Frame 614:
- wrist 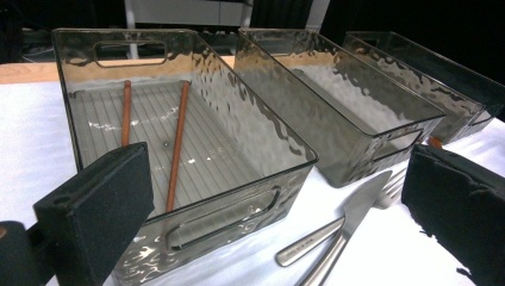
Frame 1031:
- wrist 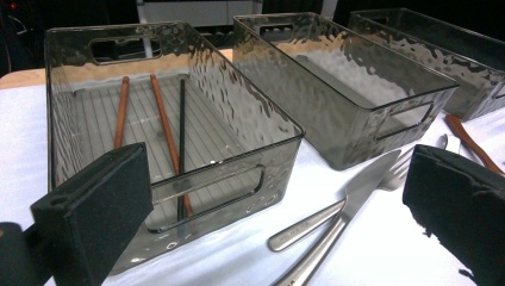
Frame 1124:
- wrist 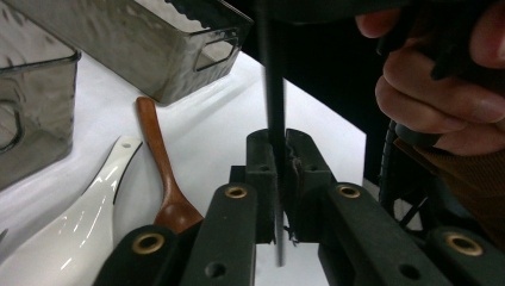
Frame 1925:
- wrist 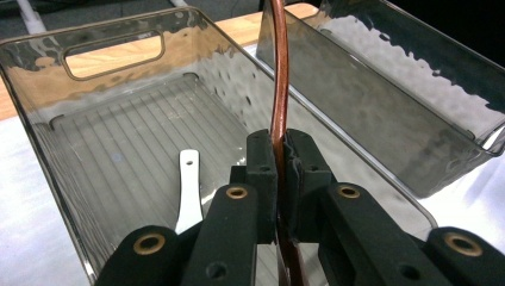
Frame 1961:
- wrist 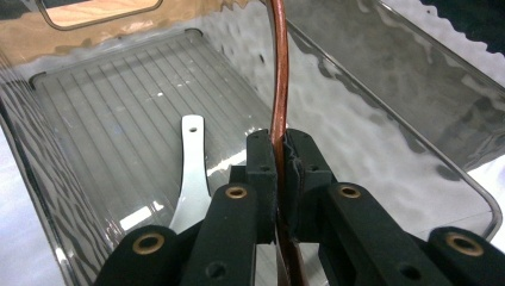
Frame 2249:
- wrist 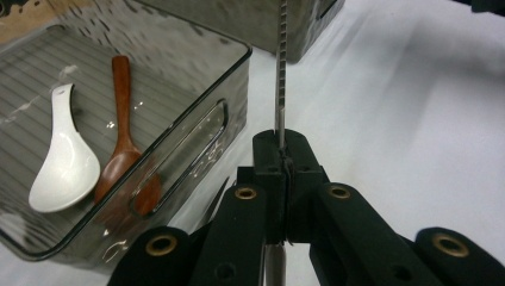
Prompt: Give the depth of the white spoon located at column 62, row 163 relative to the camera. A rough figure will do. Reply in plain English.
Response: Close to 18 centimetres.

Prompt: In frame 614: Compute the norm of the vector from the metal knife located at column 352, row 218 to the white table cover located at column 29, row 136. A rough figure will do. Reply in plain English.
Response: Somewhere around 33 centimetres.

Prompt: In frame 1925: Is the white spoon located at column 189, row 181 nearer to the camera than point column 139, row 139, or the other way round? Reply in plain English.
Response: The white spoon located at column 189, row 181, by the look of it.

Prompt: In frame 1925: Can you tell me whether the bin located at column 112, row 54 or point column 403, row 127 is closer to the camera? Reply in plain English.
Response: That's point column 403, row 127.

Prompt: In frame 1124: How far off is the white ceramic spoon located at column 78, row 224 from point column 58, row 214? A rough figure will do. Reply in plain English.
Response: Straight line: 2 centimetres.

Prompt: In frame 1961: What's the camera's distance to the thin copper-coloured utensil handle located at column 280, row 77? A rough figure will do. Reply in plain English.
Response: Estimated at 10 centimetres.

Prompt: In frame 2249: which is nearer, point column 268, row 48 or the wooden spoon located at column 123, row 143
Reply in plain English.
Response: The nearer one is the wooden spoon located at column 123, row 143.

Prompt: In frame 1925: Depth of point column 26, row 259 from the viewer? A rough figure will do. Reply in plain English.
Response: Somewhere near 16 centimetres.

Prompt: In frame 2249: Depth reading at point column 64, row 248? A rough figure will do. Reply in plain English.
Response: 10 centimetres or so.

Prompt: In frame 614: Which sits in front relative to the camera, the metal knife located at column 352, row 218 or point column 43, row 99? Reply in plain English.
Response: The closer one is the metal knife located at column 352, row 218.

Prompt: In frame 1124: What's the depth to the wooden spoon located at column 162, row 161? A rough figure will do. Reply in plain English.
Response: Roughly 19 centimetres from the viewpoint.

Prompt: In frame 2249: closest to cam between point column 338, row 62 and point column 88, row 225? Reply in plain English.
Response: Point column 88, row 225 is closer to the camera.

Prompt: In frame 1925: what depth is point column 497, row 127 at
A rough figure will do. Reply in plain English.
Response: Estimated at 28 centimetres.

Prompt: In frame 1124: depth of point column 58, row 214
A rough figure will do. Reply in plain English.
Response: 15 centimetres.

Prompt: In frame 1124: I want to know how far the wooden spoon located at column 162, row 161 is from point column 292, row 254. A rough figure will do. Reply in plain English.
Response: roughly 12 centimetres

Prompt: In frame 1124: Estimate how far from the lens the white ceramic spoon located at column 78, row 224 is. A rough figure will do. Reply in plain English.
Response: The depth is 14 centimetres.

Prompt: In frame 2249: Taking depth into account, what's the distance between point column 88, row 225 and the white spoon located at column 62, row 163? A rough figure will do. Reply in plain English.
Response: About 10 centimetres apart.

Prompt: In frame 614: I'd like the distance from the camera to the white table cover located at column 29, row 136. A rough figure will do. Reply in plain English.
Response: Estimated at 25 centimetres.

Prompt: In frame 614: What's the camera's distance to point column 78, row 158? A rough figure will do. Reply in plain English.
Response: Roughly 15 centimetres.

